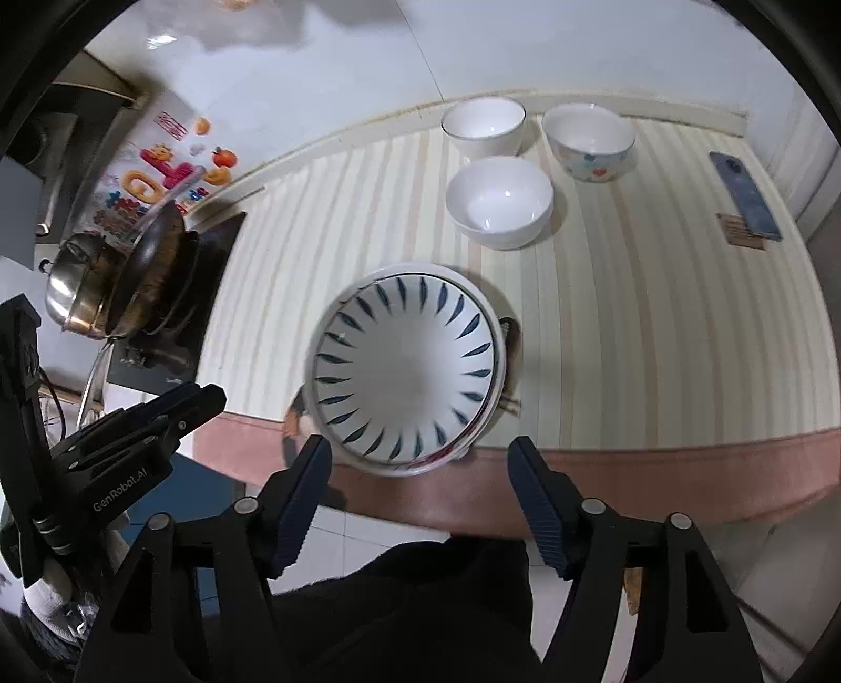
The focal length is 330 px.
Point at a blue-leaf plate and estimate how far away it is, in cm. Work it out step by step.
Location: (404, 368)
Edges: (384, 476), (427, 264)
Size in pixels = sqrt((427 - 384)^2 + (476 - 264)^2) = 216 px
Actual size: about 20.4 cm
Depth = focal length * actual size / size in pixels = 330 * 20.4 / 216 = 31.2 cm
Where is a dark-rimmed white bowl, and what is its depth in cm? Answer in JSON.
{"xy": [483, 129], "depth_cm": 37.8}
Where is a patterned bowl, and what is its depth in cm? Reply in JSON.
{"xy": [588, 140], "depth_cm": 33.0}
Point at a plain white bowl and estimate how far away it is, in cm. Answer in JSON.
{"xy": [499, 203], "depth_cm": 35.0}
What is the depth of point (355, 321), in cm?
33.9
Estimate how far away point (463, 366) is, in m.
0.292
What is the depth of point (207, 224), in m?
0.638
